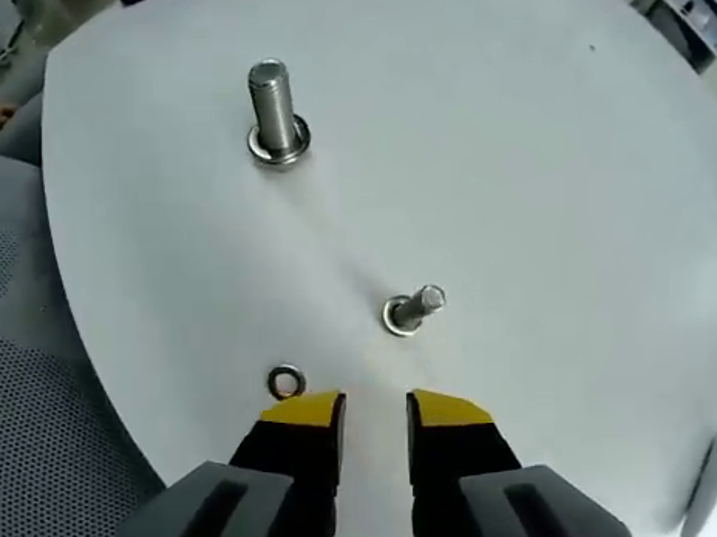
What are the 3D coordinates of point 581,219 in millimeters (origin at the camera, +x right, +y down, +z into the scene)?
(162, -33, 196)

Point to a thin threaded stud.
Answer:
(410, 310)

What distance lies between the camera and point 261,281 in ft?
0.549

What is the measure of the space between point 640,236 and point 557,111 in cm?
13.2

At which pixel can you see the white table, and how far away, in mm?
(506, 127), 212 mm

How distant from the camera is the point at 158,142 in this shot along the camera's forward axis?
0.612ft

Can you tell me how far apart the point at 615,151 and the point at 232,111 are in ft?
1.090

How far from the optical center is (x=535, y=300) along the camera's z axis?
0.580 feet

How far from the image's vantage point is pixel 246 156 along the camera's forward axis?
18.7 centimetres

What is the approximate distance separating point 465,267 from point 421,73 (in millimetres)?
158

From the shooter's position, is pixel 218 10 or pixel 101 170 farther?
pixel 218 10

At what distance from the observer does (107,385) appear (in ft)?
0.465

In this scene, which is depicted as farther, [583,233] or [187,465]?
[583,233]

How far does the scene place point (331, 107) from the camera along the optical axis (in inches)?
7.97

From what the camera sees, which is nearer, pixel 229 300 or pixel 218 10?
pixel 229 300

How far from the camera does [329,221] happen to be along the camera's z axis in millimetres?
179

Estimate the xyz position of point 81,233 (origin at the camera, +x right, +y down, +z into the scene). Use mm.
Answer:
(-191, -20, 164)

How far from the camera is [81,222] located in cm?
16.6

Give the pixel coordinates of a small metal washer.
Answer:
(288, 381)

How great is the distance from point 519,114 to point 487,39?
108 millimetres
